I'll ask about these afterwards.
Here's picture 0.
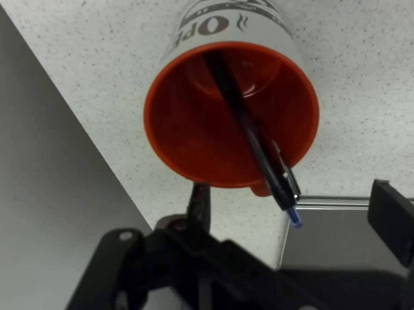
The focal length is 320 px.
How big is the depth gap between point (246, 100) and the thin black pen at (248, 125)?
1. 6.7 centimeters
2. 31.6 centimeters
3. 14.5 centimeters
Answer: 1
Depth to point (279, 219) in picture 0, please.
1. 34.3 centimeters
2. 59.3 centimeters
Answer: 1
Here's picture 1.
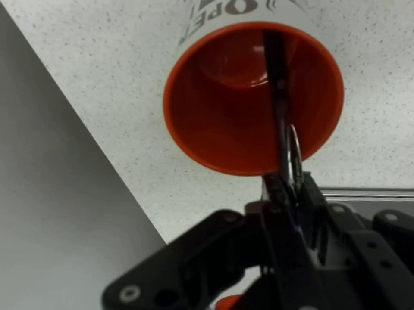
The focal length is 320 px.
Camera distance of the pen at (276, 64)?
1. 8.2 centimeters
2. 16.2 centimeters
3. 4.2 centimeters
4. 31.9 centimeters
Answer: 2
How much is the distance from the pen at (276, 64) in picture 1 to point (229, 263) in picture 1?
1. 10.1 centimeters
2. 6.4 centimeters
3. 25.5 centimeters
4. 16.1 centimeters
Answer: 1
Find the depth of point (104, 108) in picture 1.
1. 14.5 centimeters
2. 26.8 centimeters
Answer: 2
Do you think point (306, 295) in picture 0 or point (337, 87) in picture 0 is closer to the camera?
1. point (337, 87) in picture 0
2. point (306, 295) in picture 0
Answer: 2
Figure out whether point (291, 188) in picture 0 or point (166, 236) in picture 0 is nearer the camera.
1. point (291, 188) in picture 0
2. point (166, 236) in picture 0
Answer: 2
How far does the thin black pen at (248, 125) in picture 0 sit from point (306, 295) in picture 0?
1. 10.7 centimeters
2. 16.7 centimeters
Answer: 1
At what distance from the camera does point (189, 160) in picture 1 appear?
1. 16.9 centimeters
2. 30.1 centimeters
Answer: 2
